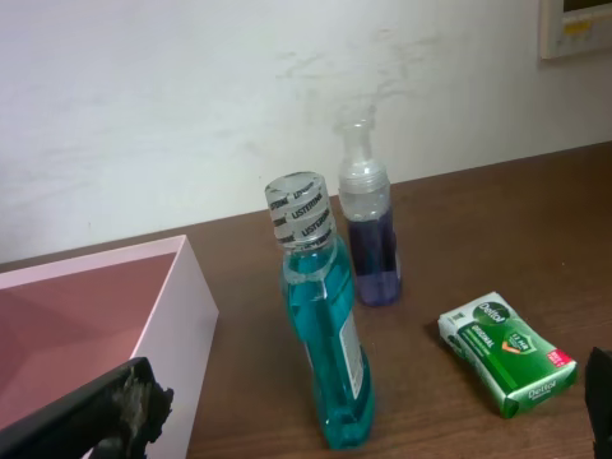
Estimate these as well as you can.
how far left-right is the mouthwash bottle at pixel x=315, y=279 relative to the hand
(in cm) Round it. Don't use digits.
Two centimetres left
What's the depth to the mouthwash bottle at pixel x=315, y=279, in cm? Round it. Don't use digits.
Twenty-one centimetres
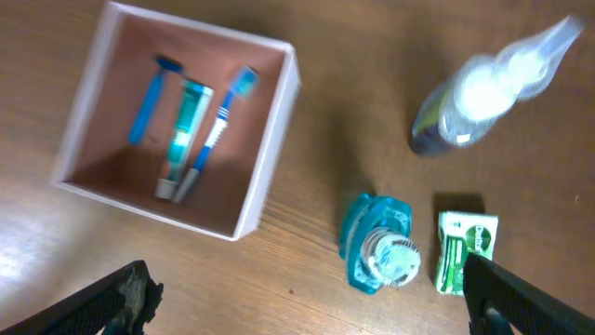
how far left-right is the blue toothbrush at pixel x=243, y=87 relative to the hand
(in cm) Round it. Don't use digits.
Seven centimetres left
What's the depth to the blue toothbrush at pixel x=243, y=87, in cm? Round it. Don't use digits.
Thirty-seven centimetres
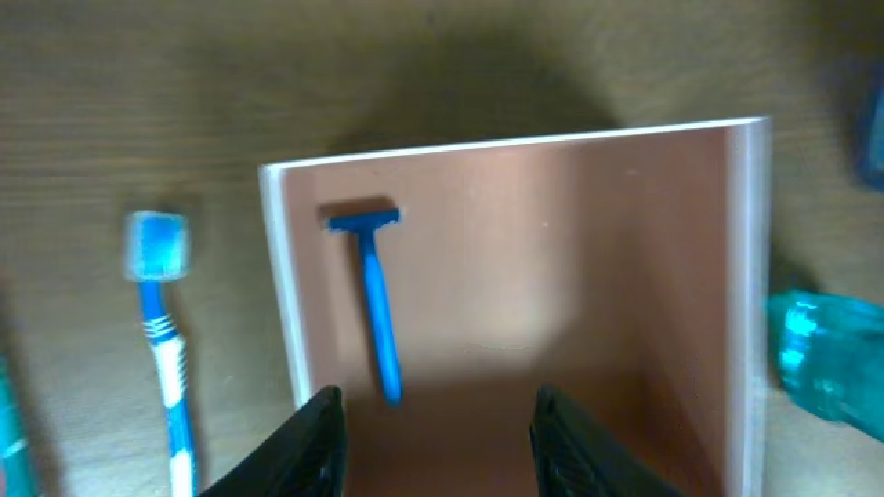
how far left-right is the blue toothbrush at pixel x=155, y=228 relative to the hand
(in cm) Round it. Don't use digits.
Fifteen centimetres left
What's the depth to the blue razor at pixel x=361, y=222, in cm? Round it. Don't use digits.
Twenty-six centimetres
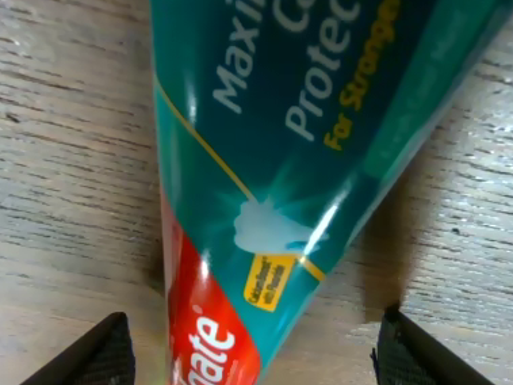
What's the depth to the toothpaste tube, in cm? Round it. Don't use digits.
Three centimetres
